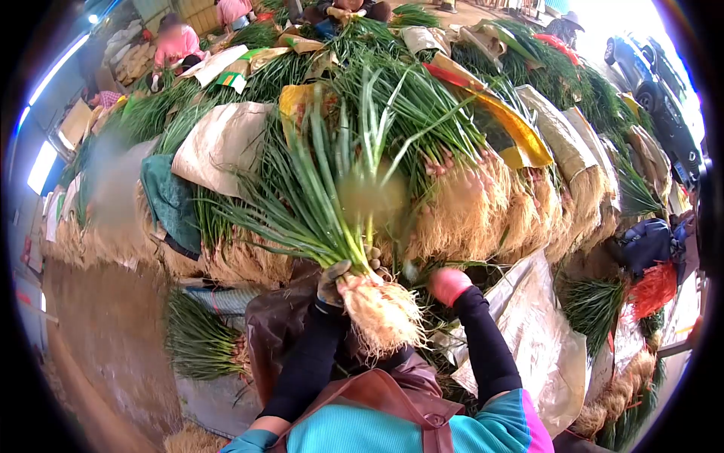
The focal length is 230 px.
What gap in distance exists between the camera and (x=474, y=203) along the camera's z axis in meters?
0.454

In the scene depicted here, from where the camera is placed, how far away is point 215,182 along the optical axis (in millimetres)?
571

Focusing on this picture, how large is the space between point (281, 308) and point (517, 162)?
24.94 inches

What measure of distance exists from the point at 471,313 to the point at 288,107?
26.51 inches

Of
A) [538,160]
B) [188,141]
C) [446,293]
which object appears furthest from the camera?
[188,141]

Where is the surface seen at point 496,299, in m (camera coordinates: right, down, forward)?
(0.439, 0.261, 0.636)

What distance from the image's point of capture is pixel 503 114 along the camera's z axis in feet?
1.763

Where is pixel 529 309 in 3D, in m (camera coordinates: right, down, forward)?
(0.601, 0.321, 0.629)

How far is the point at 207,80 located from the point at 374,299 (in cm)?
135.0

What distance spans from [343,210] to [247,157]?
1.332 ft

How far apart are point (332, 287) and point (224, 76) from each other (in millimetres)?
1192

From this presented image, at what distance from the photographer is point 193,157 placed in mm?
582

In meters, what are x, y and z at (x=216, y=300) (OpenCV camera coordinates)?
(-0.549, 0.304, 0.709)

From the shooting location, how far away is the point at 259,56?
36.98 inches

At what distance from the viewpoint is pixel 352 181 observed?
43.1 centimetres

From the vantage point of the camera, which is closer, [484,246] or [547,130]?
[484,246]

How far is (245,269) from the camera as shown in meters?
0.579

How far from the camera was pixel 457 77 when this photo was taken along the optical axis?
0.575 meters

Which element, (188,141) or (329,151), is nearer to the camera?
(329,151)

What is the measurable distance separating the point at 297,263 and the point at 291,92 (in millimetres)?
521

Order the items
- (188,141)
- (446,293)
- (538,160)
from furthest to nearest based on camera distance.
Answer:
(188,141) → (538,160) → (446,293)

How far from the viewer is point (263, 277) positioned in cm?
69.0
